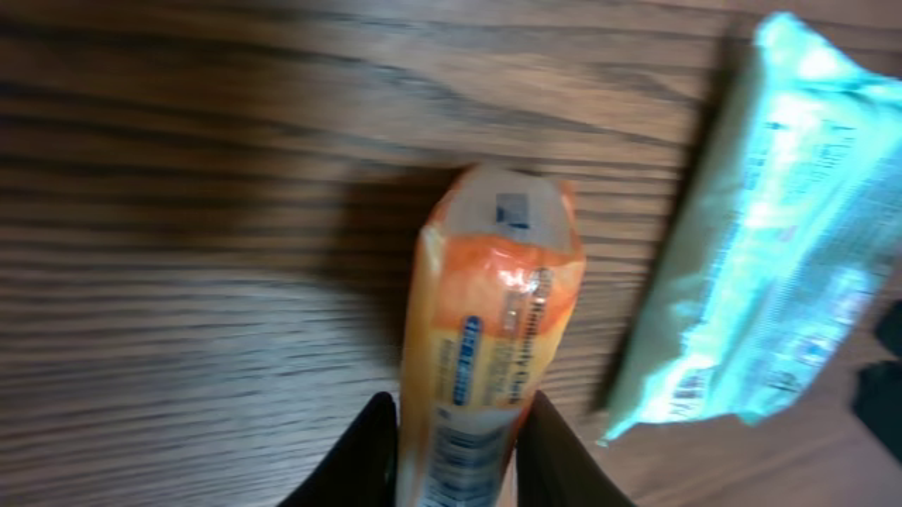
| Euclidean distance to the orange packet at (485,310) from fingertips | 0.040 meters |
